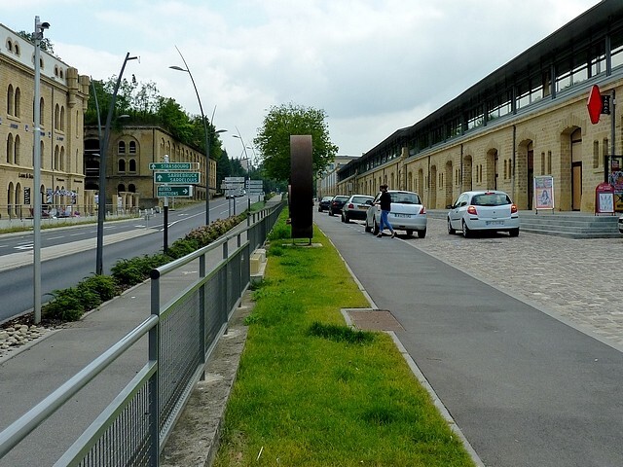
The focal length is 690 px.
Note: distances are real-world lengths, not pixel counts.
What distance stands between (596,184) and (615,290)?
61.5 ft

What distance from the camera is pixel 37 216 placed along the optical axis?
916cm

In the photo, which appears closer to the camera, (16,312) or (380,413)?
(380,413)

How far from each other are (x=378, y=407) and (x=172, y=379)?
1.54 m

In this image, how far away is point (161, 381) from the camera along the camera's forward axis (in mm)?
3662

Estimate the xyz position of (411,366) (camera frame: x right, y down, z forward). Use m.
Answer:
(0.92, 1.22, 6.32)

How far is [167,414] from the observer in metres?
3.95

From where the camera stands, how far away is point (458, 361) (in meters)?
6.72

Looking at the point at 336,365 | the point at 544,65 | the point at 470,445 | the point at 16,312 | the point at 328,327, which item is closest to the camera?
the point at 470,445

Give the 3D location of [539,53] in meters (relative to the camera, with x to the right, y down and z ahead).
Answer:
(11.79, -9.27, 35.53)

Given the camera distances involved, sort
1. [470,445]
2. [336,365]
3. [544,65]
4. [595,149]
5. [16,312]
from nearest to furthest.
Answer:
[470,445] < [336,365] < [16,312] < [595,149] < [544,65]

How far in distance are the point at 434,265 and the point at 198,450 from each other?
12611 millimetres

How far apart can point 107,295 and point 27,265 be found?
8.05 meters

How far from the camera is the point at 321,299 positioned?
10.2 metres

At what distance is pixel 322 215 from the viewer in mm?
57094

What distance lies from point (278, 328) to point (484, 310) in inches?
136

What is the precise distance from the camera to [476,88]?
1817 inches

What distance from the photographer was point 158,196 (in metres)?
18.6

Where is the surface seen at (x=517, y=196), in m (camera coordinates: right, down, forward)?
(11.53, -2.10, 38.53)

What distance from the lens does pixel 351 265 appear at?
16047 mm

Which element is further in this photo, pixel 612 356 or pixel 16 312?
pixel 16 312

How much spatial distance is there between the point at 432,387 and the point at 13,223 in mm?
41802
